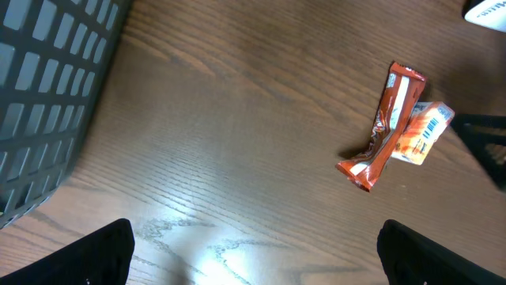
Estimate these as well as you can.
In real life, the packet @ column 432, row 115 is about 7.6 cm long.
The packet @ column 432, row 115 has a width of 3.6 cm.
